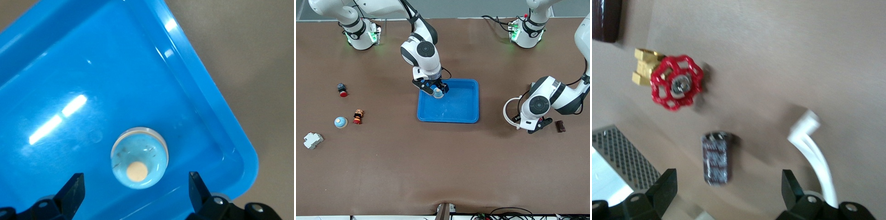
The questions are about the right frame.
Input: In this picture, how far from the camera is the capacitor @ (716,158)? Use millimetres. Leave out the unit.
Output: 169
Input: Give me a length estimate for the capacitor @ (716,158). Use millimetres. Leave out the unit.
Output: 52
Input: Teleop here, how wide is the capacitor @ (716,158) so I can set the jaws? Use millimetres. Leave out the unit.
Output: 29
